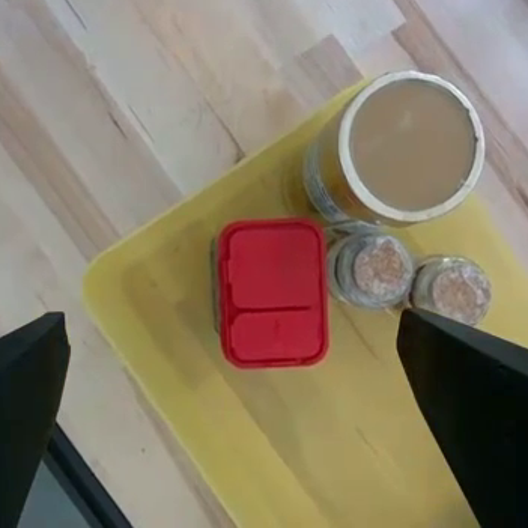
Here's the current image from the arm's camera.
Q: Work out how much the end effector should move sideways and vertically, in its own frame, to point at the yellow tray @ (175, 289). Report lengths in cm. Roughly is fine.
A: Left 3 cm, then down 7 cm
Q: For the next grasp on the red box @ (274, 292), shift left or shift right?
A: Right
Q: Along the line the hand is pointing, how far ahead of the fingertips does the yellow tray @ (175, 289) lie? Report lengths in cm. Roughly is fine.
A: ~17 cm
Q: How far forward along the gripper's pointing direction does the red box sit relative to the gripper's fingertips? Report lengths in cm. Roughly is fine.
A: ~10 cm
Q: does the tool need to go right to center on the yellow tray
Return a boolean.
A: False
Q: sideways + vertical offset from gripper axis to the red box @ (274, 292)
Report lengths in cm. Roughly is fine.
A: Right 2 cm, then down 4 cm
